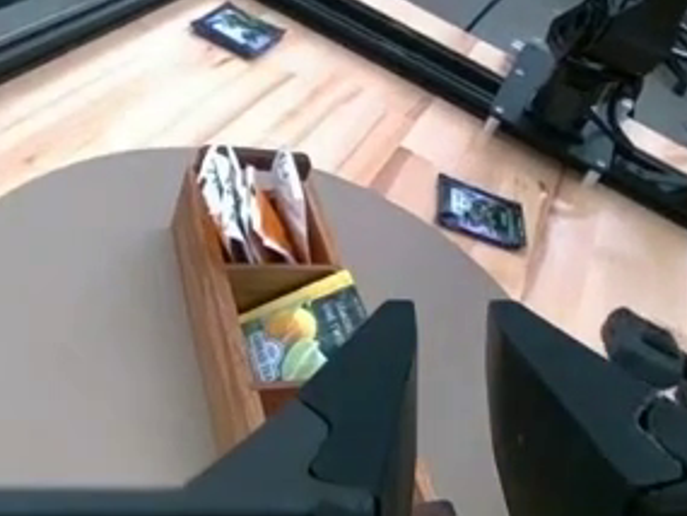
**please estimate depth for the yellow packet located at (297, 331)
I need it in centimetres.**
~41.4 cm

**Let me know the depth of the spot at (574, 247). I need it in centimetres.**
~63.4 cm

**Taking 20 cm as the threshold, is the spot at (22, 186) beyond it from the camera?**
yes

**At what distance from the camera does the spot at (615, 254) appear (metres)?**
~0.650 m

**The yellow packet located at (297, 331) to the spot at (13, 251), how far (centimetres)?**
~16.5 cm

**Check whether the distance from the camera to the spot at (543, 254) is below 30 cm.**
no

